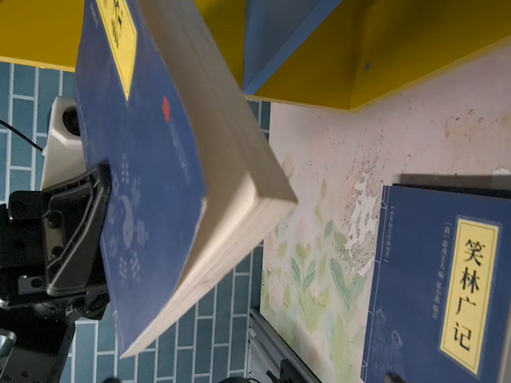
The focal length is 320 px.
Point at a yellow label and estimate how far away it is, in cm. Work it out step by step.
Pixel: (478, 235)
Edge pixels: (459, 362), (478, 222)
Size in the image = sqrt((478 - 459)^2 + (362 - 222)^2) = 141 px
True size ≈ 9.1 cm
Depth = focal length * true size / size in the image = 320 * 9.1 / 141 = 20.7 cm
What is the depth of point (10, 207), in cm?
19.2
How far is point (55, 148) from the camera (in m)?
0.23
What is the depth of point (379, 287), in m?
0.30
